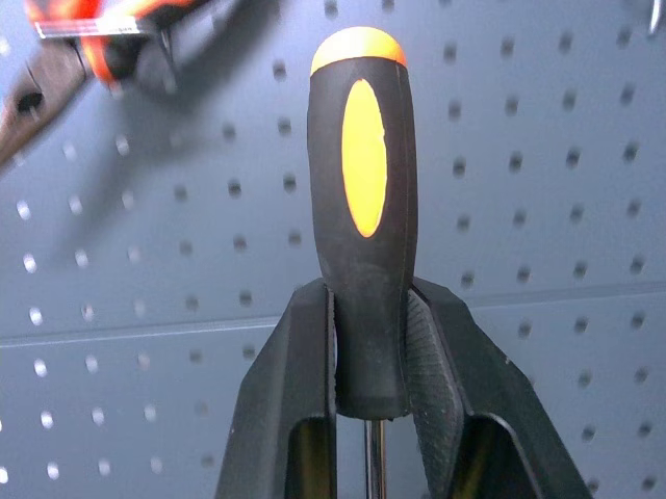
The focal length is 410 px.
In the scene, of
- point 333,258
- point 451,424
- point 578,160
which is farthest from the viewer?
point 578,160

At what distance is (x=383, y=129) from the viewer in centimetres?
8.1

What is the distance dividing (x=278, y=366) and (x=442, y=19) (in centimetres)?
16.0

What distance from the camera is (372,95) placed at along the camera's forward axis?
0.264 ft

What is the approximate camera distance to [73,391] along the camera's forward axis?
18.0 centimetres

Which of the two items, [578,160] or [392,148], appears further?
[578,160]

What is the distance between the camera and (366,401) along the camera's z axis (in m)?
0.083

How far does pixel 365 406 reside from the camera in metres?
0.083

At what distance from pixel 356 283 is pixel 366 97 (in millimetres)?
37

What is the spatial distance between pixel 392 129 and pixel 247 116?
0.351 feet

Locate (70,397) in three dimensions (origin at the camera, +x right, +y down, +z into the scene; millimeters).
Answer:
(-116, 65, 180)

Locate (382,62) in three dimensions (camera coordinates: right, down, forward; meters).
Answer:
(0.010, -0.038, 0.081)

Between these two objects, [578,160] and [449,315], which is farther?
[578,160]

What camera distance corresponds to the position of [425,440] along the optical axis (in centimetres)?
7.3

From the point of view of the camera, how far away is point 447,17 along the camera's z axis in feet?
0.543

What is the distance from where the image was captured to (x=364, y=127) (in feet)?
0.265

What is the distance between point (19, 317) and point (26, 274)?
0.019 m

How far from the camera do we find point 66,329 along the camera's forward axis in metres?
0.178

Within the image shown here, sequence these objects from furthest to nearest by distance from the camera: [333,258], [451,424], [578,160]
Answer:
[578,160], [333,258], [451,424]

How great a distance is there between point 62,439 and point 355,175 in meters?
0.187

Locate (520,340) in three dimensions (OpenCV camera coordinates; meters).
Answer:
(0.082, 0.039, 0.179)

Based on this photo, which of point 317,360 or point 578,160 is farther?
point 578,160
